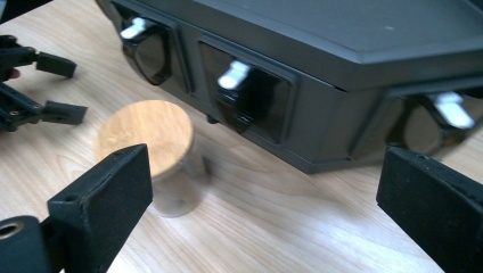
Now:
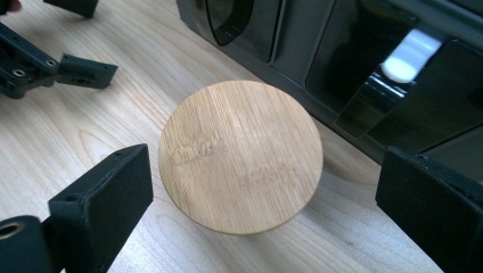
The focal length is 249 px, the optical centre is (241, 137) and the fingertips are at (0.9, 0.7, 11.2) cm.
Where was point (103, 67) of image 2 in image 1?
[76, 108]
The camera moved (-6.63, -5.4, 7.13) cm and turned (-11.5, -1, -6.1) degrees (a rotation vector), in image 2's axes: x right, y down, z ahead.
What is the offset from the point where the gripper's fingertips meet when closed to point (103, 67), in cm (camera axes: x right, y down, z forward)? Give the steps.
Match in image 1: (76, 108)
Lens distortion: small
With the camera's turn undone = (76, 108) rotated by (11.5, 1, 6.1) degrees = (81, 38)
Disparity in y = 38 − 67 = -29 px
Pixels from centre = 38 − 137 = -99 px
Depth = (focal length × move down − pixels from centre × move ahead) / disparity = (249 × (-5.4) − (-99) × 7.13) / (-29) = (-1344.6 − (-705.87)) / (-29) = -638.73 / (-29) = 22.0 cm
Right of the camera ≈ -12.4 cm
Down from the camera ≈ -6.2 cm
Offset = (right, down, depth) − fingertips = (-12.4, -6.2, 22.0) − (0.9, 0.7, 11.2) = (-13.3, -6.9, 10.8) cm
Is that point where the fingertips would close? no
